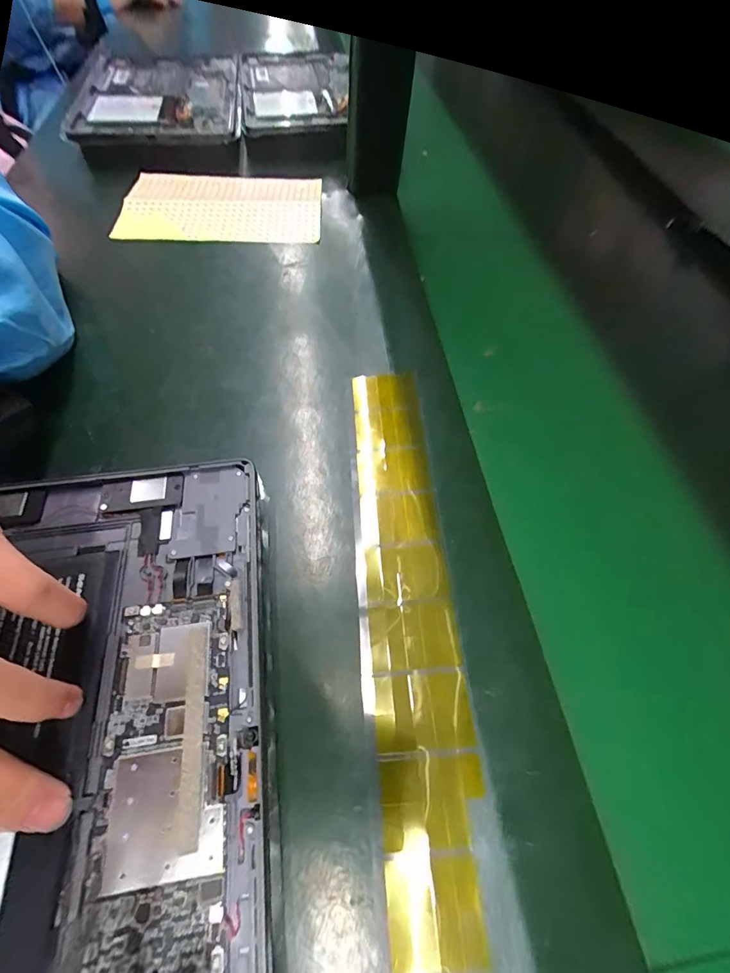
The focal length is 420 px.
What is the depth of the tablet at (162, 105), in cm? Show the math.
Edges: (65, 114), (240, 114)
Actual size ≈ 22.1 cm
Size in the image = 240 − 65 = 175 px
Depth = focal length × actual size / size in the image = 420 × 22.1 / 175 = 53.0 cm
